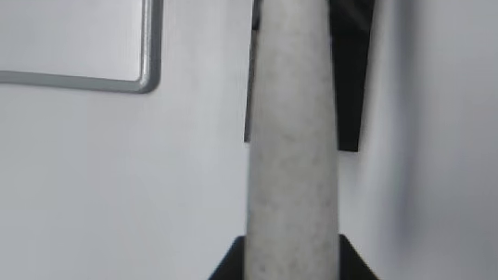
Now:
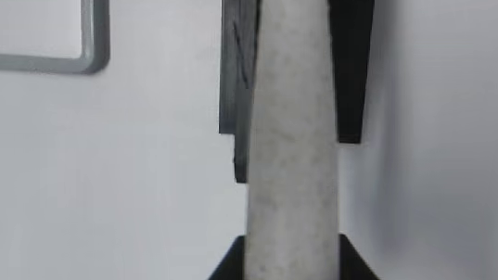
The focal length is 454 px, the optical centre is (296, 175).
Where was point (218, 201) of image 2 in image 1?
[241, 198]
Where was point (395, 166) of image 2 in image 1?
[387, 171]
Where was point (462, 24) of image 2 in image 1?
[440, 57]
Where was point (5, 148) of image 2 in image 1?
[69, 151]
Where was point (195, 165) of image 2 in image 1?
[223, 167]
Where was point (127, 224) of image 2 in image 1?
[165, 216]
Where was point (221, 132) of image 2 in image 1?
[245, 141]
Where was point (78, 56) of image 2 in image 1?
[136, 78]
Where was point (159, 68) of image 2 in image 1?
[197, 88]
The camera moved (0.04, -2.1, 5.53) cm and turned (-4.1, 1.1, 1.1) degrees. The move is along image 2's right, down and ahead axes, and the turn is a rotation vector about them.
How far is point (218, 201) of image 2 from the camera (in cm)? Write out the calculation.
Same point in image 1: (241, 198)
Lens distortion: small
Corrected for the turn = (241, 198) rotated by (4.1, -1.1, -1.1) degrees = (232, 167)
Parallax in y = 167 - 201 = -34 px
Pixels from centre = 167 - 175 = -8 px
Depth = (focal length * move down - pixels from centre * move ahead) / parallax = (454 * (-2.1) - (-8) * 5.53) / (-34) = (-953.4 - (-44.24)) / (-34) = -909.16 / (-34) = 26.7 cm
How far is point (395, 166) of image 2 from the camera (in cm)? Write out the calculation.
Same point in image 1: (387, 171)
Lens distortion: small
Corrected for the turn = (387, 171) rotated by (4.1, -1.1, -1.1) degrees = (378, 137)
Parallax in y = 137 - 166 = -29 px
Pixels from centre = 137 - 175 = -38 px
Depth = (focal length * move down - pixels from centre * move ahead) / parallax = (454 * (-2.1) - (-38) * 5.53) / (-29) = (-953.4 - (-210.14)) / (-29) = -743.26 / (-29) = 25.6 cm
